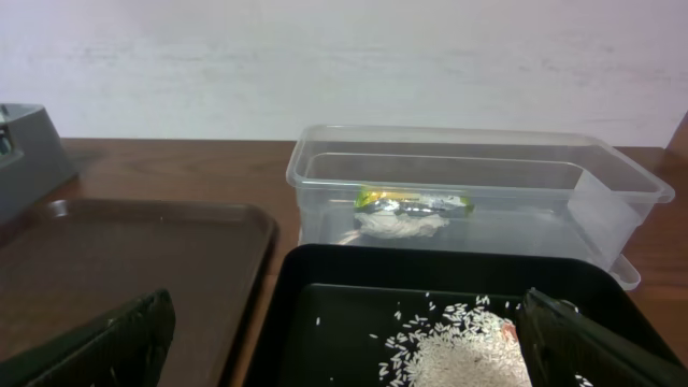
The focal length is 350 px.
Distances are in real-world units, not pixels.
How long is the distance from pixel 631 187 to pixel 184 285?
42.1 centimetres

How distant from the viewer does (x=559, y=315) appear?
7.8 cm

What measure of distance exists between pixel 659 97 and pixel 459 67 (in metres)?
0.339

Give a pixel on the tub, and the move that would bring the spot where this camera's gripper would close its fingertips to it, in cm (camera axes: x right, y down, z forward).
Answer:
[602, 204], offset (21.5, -2.4, 18.9)

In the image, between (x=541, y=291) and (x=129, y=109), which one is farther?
(x=129, y=109)

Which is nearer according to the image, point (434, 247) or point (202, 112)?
point (434, 247)

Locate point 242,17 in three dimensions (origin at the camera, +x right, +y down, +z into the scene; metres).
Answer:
(-0.149, -0.265, 0.527)

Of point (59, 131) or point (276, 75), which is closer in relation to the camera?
point (276, 75)

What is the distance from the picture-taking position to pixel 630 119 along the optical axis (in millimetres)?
590

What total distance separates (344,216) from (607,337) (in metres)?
0.240

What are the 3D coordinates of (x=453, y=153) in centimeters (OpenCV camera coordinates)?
(12.8, -4.4, 39.7)

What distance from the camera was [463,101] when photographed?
583 millimetres

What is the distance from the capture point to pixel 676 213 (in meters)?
0.437

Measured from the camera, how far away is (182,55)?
55.7 cm

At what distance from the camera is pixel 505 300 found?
31.2 centimetres

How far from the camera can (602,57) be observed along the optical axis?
0.541 m

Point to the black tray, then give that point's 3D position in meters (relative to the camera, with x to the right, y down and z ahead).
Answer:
(334, 313), at (-0.005, 0.104, 0.299)

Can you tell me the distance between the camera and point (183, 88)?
1.917 feet

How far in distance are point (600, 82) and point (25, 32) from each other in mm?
923
